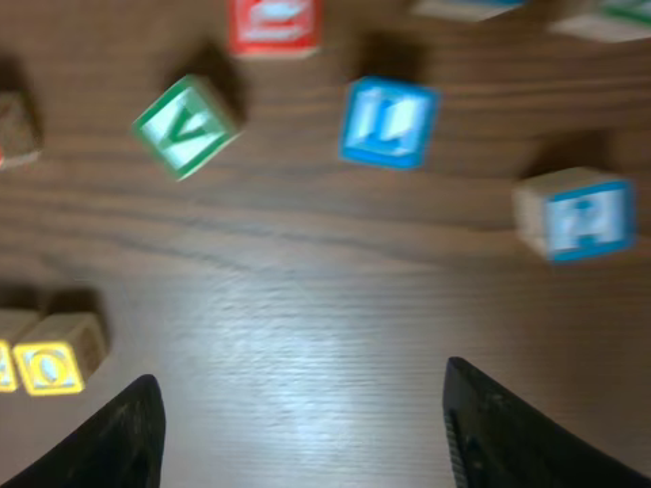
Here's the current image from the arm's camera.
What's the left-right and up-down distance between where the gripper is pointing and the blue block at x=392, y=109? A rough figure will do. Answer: 38 millimeters to the right; 48 millimeters up.
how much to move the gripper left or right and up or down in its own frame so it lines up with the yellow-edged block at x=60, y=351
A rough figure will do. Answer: 113 millimeters to the left; 67 millimeters down.
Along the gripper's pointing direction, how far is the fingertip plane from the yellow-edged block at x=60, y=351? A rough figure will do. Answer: 100 millimeters.
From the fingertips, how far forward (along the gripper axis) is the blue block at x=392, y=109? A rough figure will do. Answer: 102 millimeters.
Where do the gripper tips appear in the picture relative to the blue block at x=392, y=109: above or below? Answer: Below.
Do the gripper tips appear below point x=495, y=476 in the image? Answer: No.
